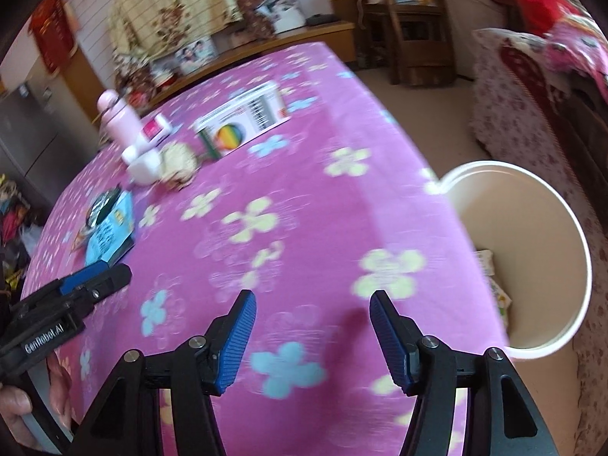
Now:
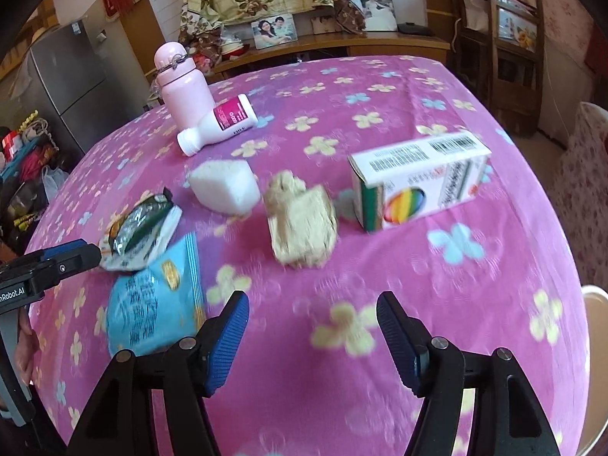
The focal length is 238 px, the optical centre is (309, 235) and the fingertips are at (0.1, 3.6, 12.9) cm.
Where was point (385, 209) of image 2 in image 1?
[216, 142]
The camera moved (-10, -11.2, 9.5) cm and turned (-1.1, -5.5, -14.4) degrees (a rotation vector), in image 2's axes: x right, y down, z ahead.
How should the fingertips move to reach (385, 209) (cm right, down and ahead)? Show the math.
Match in image 1: (216, 142)
Lens distortion: too large to triangulate
Depth by eye ≈ 15.0 cm
Right of the camera ≈ 5.0 cm
Down from the camera ≈ -1.8 cm
From the fingertips = (right, down, depth) - fingertips = (5.0, -1.8, 15.0) - (0.1, 3.6, 12.9) = (4.9, -5.4, 2.1) cm
If I closed now, would that point be between the fingertips? no
